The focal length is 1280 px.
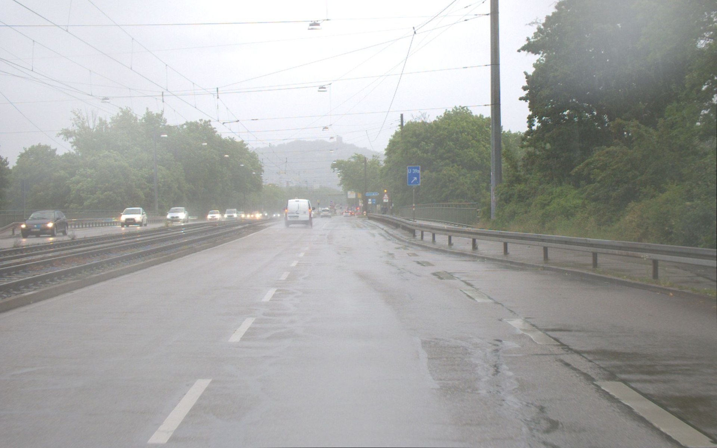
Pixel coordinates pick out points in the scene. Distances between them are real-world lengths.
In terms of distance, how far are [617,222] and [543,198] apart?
14.5 meters

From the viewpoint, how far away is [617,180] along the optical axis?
39.3 meters

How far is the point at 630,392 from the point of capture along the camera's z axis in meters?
10.7

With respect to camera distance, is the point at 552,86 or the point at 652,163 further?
the point at 552,86

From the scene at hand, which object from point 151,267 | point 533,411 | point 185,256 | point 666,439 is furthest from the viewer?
point 185,256

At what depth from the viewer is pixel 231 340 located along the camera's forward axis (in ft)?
46.6

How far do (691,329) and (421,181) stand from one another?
44494 mm

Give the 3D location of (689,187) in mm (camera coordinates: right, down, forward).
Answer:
(8960, -843, 34387)

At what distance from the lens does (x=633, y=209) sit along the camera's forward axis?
38.9 metres

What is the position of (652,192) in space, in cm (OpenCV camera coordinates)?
(893, -80, 3862)

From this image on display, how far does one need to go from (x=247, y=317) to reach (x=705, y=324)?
20.1 feet

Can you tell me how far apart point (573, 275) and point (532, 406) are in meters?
18.7

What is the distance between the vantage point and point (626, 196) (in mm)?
38449

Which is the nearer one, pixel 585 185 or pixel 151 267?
pixel 151 267

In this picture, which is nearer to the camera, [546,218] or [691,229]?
[691,229]

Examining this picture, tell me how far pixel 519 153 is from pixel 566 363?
44.8 m

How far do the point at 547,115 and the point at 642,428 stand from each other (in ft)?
130

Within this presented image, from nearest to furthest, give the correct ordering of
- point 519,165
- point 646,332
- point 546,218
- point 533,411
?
point 533,411, point 646,332, point 546,218, point 519,165

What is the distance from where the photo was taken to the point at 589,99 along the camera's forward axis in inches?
1905

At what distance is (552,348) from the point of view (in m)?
14.0

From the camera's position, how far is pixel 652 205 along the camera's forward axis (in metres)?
35.9

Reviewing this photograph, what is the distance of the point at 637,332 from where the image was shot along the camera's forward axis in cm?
1573

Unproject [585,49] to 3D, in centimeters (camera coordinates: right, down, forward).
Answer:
(850, -628, 4741)
